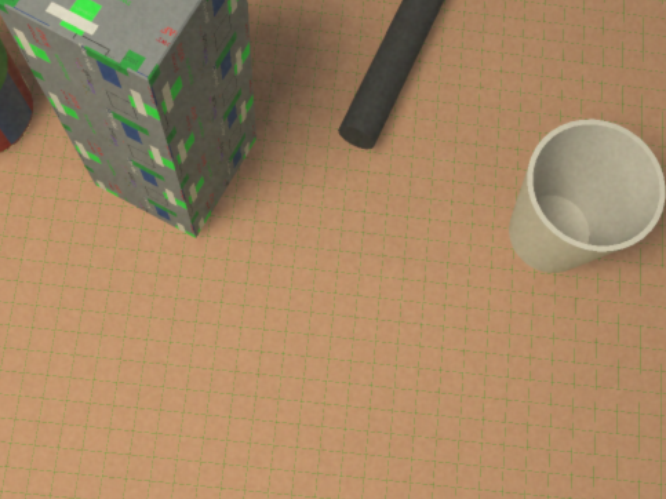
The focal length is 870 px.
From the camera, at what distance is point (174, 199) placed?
479 millimetres

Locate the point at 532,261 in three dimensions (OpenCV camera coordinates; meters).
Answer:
(0.122, 0.007, 0.530)

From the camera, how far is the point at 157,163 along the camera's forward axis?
43.6 cm

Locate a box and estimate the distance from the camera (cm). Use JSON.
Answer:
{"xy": [141, 46], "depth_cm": 34.9}

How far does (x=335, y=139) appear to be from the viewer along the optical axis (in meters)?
0.561

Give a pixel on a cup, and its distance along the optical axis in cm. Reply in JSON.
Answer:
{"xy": [585, 196], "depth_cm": 54.1}

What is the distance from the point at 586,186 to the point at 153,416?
0.967 feet

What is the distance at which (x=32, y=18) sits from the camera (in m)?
0.350

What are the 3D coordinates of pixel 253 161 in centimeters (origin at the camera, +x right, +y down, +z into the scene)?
(-5.1, -5.5, 55.3)

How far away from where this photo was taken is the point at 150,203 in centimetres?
51.3

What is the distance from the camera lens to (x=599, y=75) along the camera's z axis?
1.924 feet

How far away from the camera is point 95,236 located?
533mm

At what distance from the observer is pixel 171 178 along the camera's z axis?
447 millimetres
